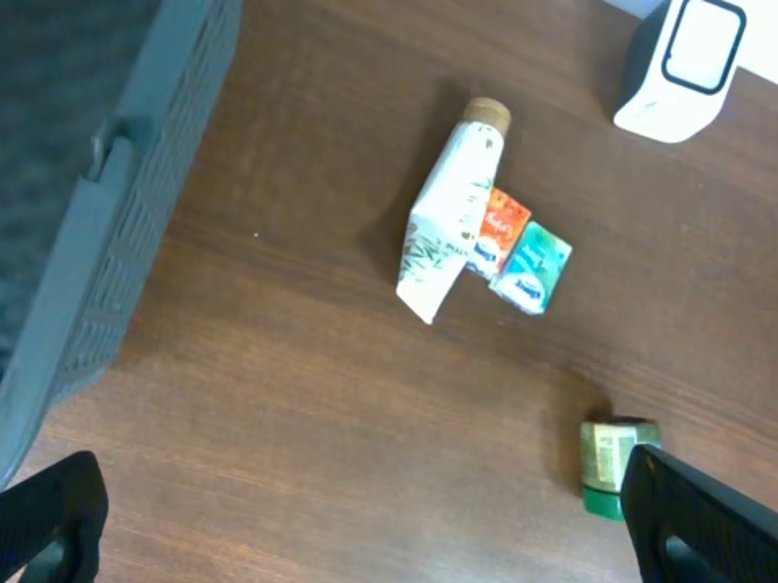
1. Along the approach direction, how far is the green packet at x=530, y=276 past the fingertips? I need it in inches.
roughly 15 inches
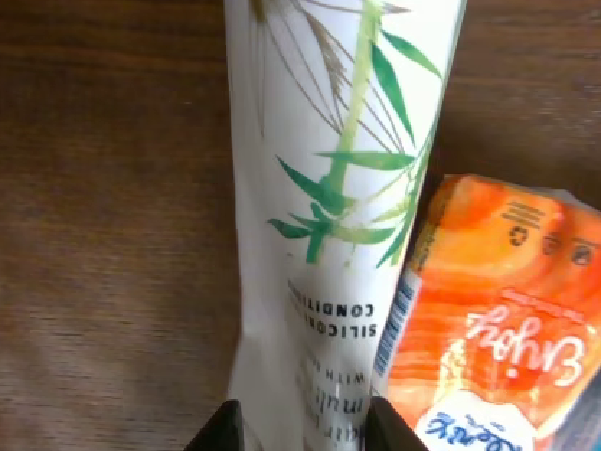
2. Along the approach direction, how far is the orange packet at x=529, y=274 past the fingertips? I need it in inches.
roughly 1 inch
